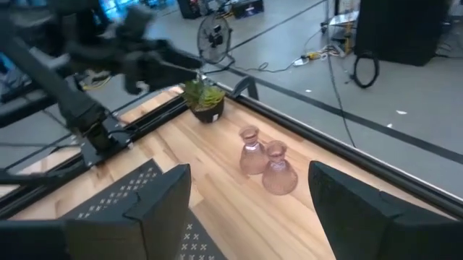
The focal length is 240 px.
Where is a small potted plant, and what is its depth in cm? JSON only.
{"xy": [203, 96], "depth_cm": 62.2}
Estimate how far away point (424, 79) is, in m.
1.915
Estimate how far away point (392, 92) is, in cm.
187.1
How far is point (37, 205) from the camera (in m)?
0.562
